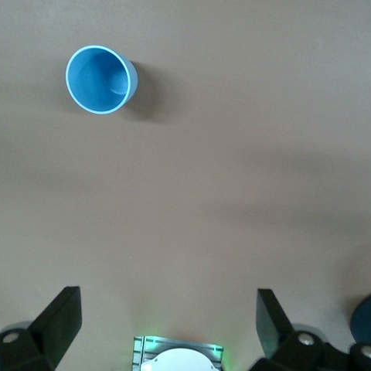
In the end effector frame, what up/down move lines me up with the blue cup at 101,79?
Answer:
up: 18.6 cm
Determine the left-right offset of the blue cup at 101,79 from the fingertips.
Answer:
left: 12.0 cm
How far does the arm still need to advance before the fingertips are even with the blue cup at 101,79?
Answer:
30.5 cm
